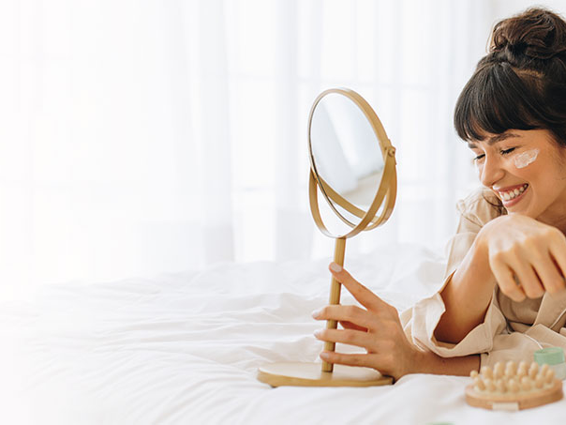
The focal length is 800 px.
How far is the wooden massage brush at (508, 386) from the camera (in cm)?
83.8
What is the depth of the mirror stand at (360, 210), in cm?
105.6
